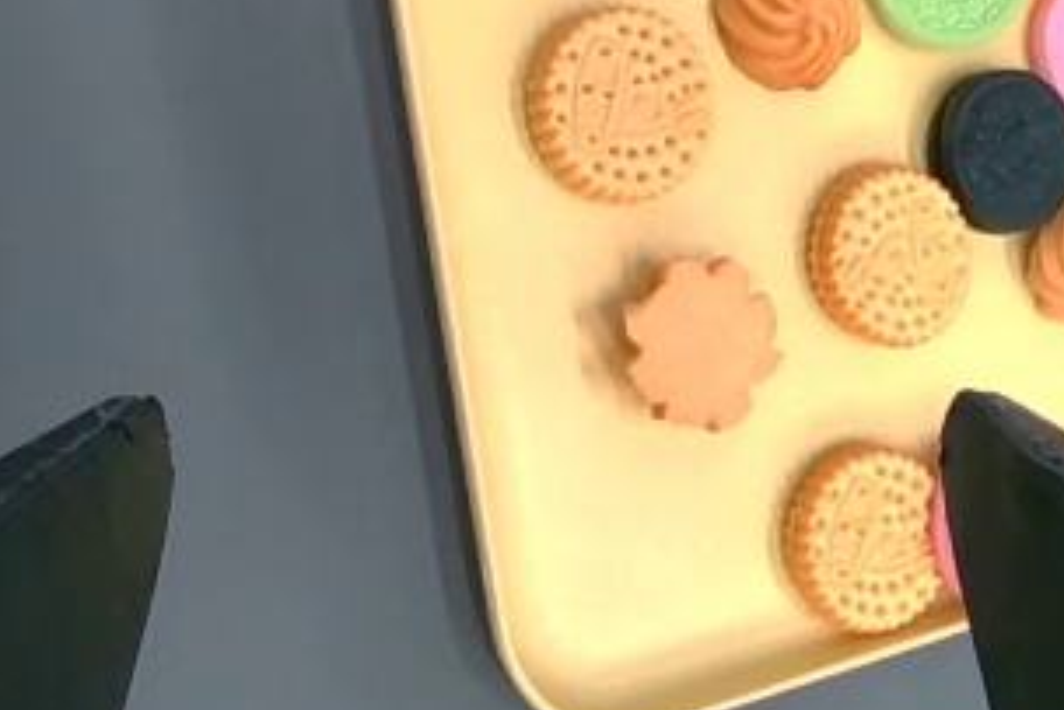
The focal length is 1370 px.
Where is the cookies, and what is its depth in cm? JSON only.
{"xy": [894, 253], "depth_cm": 36.3}
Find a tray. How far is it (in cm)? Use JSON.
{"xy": [558, 564], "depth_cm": 33.2}
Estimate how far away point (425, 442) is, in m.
0.323
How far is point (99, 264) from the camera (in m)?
0.295
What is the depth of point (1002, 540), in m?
0.127
